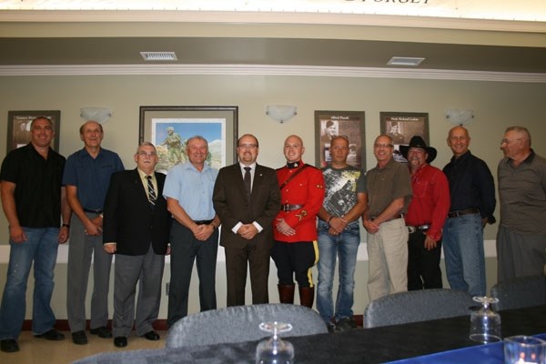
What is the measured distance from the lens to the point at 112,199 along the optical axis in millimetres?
3375

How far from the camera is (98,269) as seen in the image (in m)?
3.57

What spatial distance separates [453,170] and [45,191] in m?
3.83

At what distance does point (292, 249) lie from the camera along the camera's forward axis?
3.44 m

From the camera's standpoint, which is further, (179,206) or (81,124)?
(81,124)

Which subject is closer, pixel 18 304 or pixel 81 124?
pixel 18 304

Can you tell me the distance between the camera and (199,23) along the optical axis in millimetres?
3463

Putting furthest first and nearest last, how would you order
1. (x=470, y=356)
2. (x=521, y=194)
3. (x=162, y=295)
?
1. (x=162, y=295)
2. (x=521, y=194)
3. (x=470, y=356)

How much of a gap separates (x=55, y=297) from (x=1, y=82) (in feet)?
7.62

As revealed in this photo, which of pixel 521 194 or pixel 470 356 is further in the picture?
pixel 521 194

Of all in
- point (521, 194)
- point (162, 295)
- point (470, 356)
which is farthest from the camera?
point (162, 295)

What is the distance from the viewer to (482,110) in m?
4.54

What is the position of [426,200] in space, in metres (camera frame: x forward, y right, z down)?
(3.72, 1.44, 0.18)

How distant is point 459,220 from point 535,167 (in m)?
0.77

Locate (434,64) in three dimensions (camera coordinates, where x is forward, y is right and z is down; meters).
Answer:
(4.26, 1.74, -1.27)

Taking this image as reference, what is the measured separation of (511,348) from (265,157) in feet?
11.3

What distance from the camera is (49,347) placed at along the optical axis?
11.0 ft

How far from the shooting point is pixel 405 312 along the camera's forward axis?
1452 mm

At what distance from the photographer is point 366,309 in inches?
54.8

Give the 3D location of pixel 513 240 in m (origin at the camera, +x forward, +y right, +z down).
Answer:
(3.27, 1.99, 0.49)

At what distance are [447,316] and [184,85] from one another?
11.6ft

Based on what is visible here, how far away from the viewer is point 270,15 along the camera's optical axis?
11.3ft

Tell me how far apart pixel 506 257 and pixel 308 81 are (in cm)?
256
